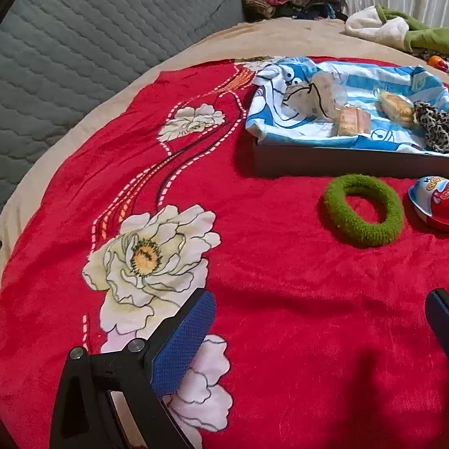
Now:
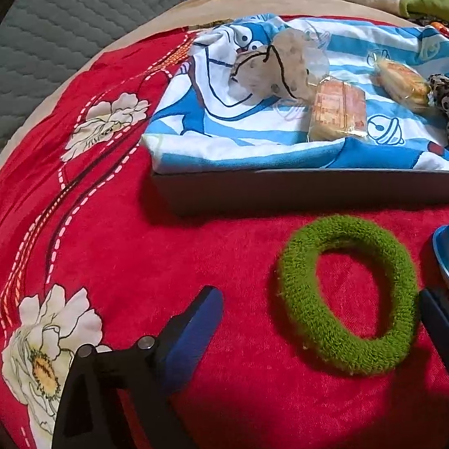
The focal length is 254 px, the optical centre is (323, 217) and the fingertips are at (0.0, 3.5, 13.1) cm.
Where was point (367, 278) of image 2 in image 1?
[371, 207]
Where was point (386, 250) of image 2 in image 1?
[381, 189]
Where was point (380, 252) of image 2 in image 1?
[378, 191]
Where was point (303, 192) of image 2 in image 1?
[336, 161]
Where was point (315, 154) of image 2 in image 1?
[343, 142]
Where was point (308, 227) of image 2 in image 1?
[340, 178]
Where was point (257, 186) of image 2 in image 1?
[313, 155]
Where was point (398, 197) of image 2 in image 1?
[389, 168]
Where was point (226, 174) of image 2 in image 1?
[299, 147]
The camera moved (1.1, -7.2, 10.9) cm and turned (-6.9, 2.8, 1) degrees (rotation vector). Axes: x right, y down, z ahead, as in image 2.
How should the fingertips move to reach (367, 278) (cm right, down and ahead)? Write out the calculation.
Same point in image 1: (371, 207)
Lens distortion: small
Without the rotation = (371, 207) rotated by (6.9, -2.8, -1) degrees = (358, 176)
Disparity in y = 176 - 278 = -102 px
Pixels from centre = 176 - 217 = -41 px
Depth = (focal length * move down - pixels from centre * move ahead) / disparity = (254 * (-7.2) - (-41) * 10.9) / (-102) = (-1828.8 - (-446.9)) / (-102) = -1381.9 / (-102) = 13.5 cm
Right of the camera = (x - centre x) * depth / focal length = (367 - 323) * 13.5 / 254 = 2.3 cm
Down from the camera = (y - centre y) * depth / focal length = (278 - 217) * 13.5 / 254 = 3.2 cm
From the fingertips = (right, down, depth) - fingertips = (2.3, 3.2, 13.5) - (0.0, 3.5, 13.1) = (2.3, -0.3, 0.4) cm
Would the fingertips close on that exact spot? maybe
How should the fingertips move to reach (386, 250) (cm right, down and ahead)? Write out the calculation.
Same point in image 1: (381, 189)
Lens distortion: small
Without the rotation = (381, 189) rotated by (6.9, -2.8, -1) degrees = (368, 157)
Disparity in y = 157 - 250 = -93 px
Pixels from centre = 157 - 217 = -60 px
Depth = (focal length * move down - pixels from centre * move ahead) / disparity = (254 * (-7.2) - (-60) * 10.9) / (-93) = (-1828.8 - (-654)) / (-93) = -1174.8 / (-93) = 12.6 cm
Right of the camera ≈ 3.3 cm
Down from the camera ≈ 1.7 cm
From the fingertips = (right, down, depth) - fingertips = (3.3, 1.7, 12.6) - (0.0, 3.5, 13.1) = (3.3, -1.8, -0.5) cm
Would the fingertips close on that exact spot? no
